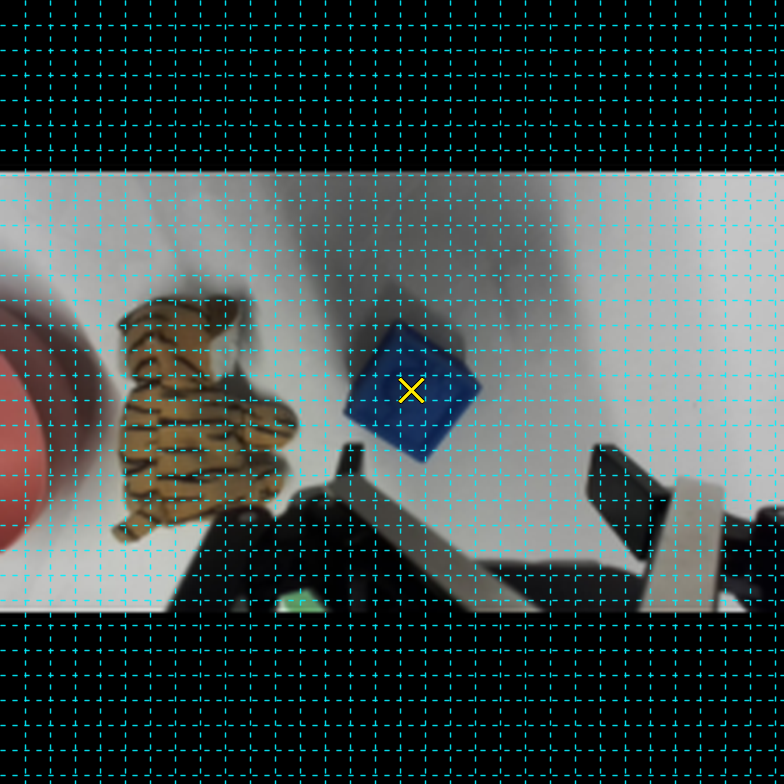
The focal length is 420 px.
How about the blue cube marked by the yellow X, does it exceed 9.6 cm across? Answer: nope
